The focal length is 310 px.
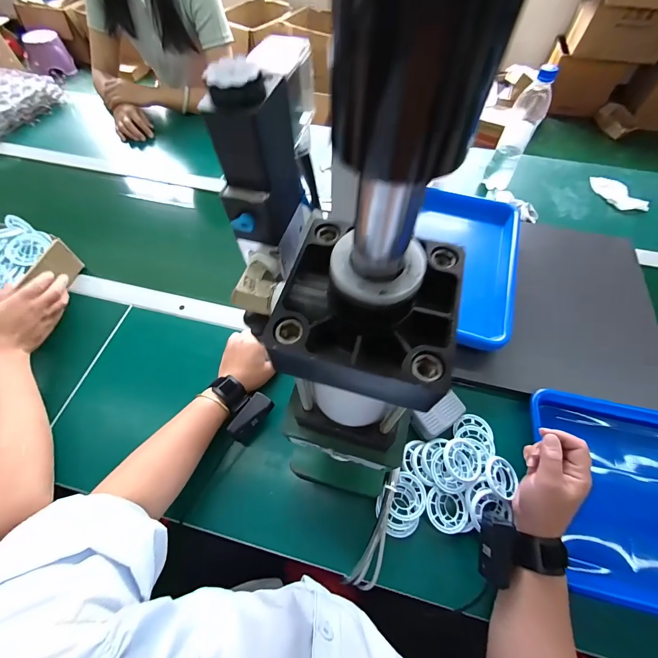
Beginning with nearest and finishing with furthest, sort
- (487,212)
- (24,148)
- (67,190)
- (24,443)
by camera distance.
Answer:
(24,443), (487,212), (24,148), (67,190)

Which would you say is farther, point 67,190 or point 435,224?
point 67,190

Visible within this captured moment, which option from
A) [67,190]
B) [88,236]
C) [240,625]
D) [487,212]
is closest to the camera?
[240,625]

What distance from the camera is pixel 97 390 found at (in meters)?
0.550

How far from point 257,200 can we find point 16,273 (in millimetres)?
670

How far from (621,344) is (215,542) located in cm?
82.7

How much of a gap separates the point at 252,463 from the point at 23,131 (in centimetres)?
126.3

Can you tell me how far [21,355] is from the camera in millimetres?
480

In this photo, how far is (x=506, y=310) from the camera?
512 millimetres

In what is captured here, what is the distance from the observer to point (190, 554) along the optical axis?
0.450 meters

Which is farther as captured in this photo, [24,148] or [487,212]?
[24,148]

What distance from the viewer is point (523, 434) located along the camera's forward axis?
0.496m

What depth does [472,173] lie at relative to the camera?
2.516ft

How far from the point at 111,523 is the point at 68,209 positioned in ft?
4.599

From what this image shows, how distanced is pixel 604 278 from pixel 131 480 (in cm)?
91.5

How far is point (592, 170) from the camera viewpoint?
78.2 centimetres

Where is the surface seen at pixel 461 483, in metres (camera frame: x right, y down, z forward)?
(0.183, 0.214, 0.433)

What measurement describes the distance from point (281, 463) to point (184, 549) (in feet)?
0.584

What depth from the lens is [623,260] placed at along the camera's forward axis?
64.0 cm

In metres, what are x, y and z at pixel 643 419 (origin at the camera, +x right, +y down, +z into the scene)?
(0.525, 0.151, 0.522)

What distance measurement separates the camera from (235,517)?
43.1cm

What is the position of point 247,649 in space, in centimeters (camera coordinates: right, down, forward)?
(-5.6, 22.1, 21.6)

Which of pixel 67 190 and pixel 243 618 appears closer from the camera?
pixel 243 618
